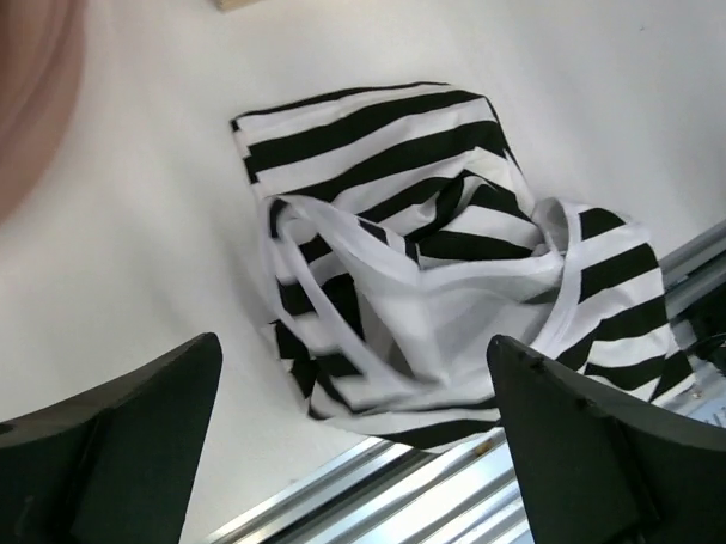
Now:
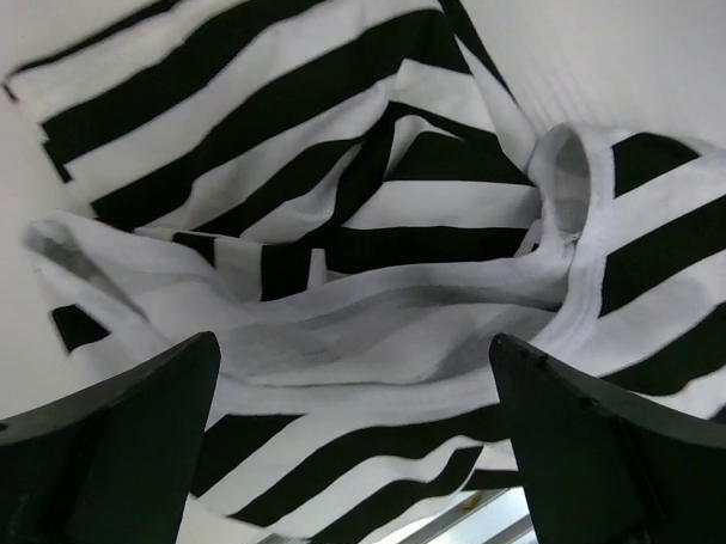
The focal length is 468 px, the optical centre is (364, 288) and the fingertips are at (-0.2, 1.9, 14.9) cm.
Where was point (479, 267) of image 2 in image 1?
[517, 262]
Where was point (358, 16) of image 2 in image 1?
[456, 118]
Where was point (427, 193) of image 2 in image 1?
[485, 216]
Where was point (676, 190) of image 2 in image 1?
[613, 241]
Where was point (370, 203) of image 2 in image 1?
[455, 217]
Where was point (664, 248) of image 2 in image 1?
[609, 271]
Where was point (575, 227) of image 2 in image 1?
[563, 249]
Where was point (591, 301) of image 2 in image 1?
[575, 293]
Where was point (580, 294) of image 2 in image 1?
[569, 289]
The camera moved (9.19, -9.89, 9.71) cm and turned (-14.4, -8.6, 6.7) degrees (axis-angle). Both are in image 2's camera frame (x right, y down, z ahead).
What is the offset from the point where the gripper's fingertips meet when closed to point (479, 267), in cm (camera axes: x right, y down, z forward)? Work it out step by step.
In image 1: (517, 262)
Lens distortion: small
Without the rotation = (517, 262) rotated by (14.4, 8.6, -6.7) degrees = (599, 109)
Disparity in y = 109 - 267 = -158 px
Pixels from centre = 109 - 288 = -179 px
Depth = (focal length * move down - pixels from centre * move ahead) / disparity = (468 * (-9.89) - (-179) * 9.71) / (-158) = (-4628.52 - (-1738.09)) / (-158) = -2890.43 / (-158) = 18.3 cm
Right of the camera = (x - centre x) * depth / focal length = (479 - 364) * 18.3 / 468 = 4.5 cm
Down from the camera = (y - centre y) * depth / focal length = (267 - 288) * 18.3 / 468 = -0.8 cm
From the fingertips = (right, down, depth) - fingertips = (4.5, -0.8, 18.3) - (-0.2, 1.9, 14.9) = (4.7, -2.7, 3.4) cm
Between the fingers? no
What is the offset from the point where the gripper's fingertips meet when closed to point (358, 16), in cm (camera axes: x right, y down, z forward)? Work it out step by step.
In image 1: (456, 118)
Lens distortion: small
Without the rotation = (456, 118) rotated by (14.4, 8.6, -6.7) degrees = (519, -60)
Disparity in x = 519 - 358 = 161 px
Pixels from centre = 519 - 364 = 155 px
Depth = (focal length * move right - pixels from centre * move ahead) / disparity = (468 * 9.19 - 155 * 9.71) / 161 = (4300.92 - 1505.05) / 161 = 2795.87 / 161 = 17.4 cm
Right of the camera = (x - centre x) * depth / focal length = (358 - 364) * 17.4 / 468 = -0.2 cm
Down from the camera = (y - centre y) * depth / focal length = (16 - 288) * 17.4 / 468 = -10.1 cm
From the fingertips = (right, down, depth) - fingertips = (-0.2, -10.1, 17.4) - (-0.2, 1.9, 14.9) = (0.0, -12.0, 2.5) cm
Between the fingers? no
